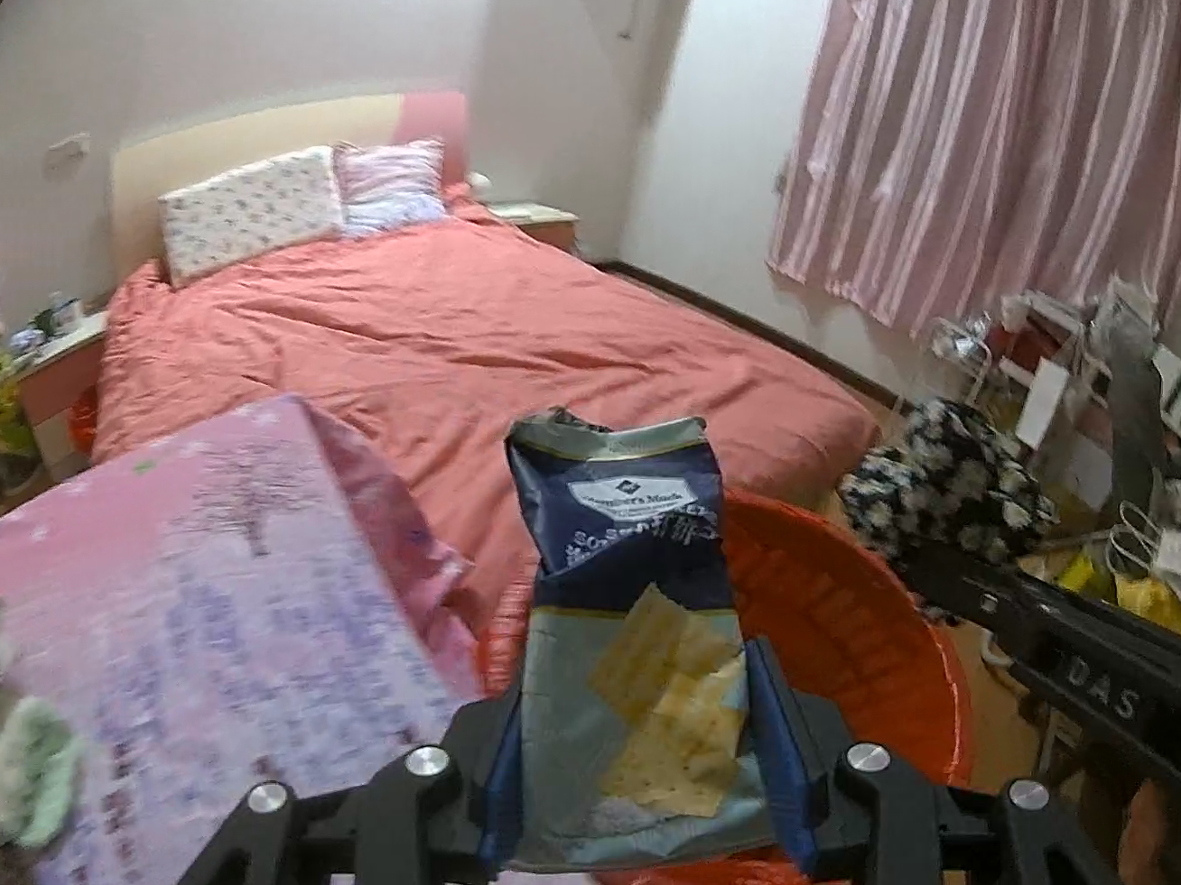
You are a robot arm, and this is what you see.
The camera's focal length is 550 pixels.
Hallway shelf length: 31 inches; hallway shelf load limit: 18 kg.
Q: Tell me how wide the blue cracker bag @ (630, 601) is. A rough figure will do.
A: roughly 42 millimetres
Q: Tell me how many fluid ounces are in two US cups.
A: 16 fluid ounces
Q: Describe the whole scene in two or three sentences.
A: A gripper holds up a package in a bedroom with a bed, two pillows and a pink curtain. A printed pink and purple cloth lies in the left foreground, and a red-orange container sits behind the package. Assorted clutter is gathered on the right side of the room.
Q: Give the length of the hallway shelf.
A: The hallway shelf is 31 inches long.
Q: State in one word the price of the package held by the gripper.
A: Unknown
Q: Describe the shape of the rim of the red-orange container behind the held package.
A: The rim is round.
